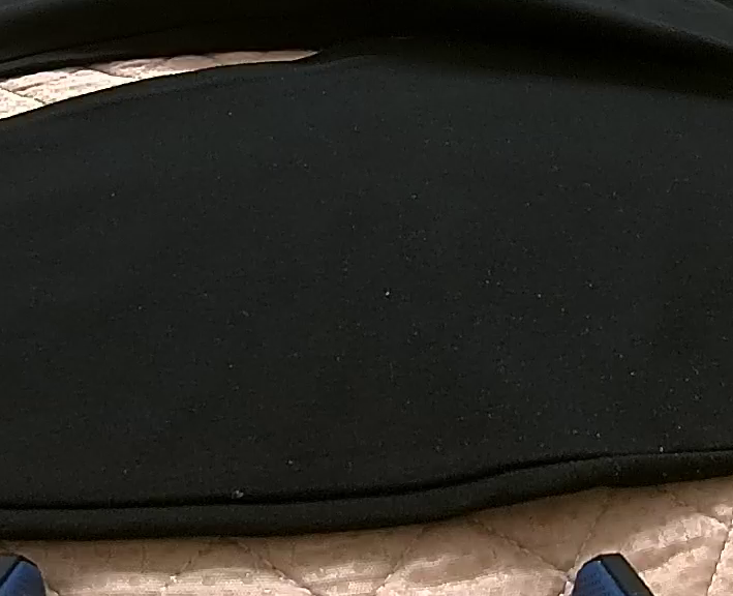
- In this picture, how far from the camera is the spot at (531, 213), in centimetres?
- 16.7 centimetres
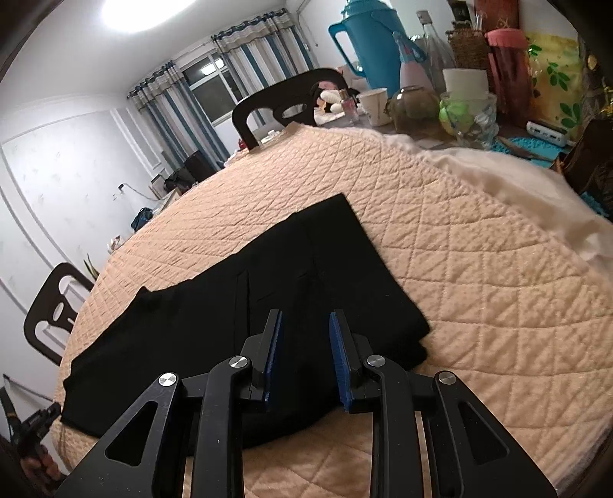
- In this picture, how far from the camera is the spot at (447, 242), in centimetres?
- 15.5 centimetres
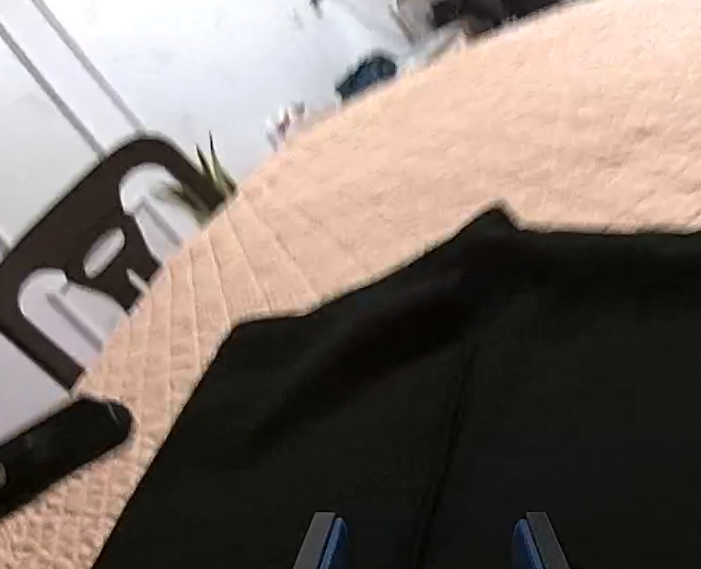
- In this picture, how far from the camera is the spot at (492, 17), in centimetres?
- 331.1 centimetres
